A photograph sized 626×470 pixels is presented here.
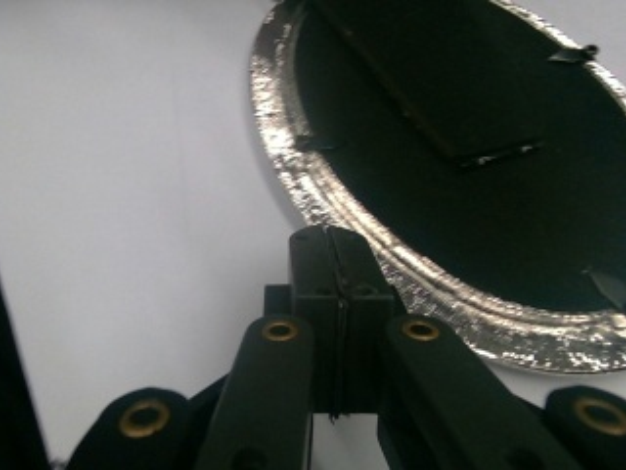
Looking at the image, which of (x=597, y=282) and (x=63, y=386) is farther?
(x=597, y=282)

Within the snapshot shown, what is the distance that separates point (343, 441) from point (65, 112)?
0.451ft

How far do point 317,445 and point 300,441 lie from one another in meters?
0.06

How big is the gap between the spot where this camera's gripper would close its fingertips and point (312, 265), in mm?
33

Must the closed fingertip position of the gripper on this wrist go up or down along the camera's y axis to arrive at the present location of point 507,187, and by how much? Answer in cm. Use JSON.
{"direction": "up", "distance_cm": 2.2}

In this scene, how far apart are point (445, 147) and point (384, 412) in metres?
0.10

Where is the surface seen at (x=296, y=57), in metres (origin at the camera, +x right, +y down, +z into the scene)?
(-0.007, -0.068, 0.163)

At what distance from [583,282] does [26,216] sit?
0.533 ft

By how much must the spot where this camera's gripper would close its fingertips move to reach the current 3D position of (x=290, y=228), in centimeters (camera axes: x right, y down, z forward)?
(-0.9, -0.8, 1.3)

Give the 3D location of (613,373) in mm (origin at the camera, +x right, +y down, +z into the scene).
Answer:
(75, 35, 111)

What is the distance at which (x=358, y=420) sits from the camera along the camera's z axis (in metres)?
0.09

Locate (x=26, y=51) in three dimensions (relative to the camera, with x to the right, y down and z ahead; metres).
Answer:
(-0.111, -0.071, 0.157)

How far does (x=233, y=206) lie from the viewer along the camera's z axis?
0.13 m

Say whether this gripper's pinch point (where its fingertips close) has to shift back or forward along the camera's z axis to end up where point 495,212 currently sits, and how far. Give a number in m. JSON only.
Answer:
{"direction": "forward", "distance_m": 0.020}

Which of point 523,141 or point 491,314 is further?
point 523,141

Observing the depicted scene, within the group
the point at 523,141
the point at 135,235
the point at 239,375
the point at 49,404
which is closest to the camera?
the point at 239,375

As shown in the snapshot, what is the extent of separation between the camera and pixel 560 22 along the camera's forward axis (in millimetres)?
186

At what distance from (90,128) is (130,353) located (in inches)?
3.19

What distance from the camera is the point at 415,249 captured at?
0.12m

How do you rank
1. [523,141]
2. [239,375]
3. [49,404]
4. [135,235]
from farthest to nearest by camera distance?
[523,141]
[135,235]
[49,404]
[239,375]

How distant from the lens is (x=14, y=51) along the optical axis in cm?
15.7

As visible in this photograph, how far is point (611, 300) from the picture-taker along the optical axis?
0.12 metres

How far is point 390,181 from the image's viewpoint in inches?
5.34

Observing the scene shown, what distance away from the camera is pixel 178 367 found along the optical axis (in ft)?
0.34

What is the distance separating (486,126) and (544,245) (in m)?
0.05

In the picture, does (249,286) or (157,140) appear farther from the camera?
(157,140)

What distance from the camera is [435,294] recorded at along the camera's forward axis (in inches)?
4.48
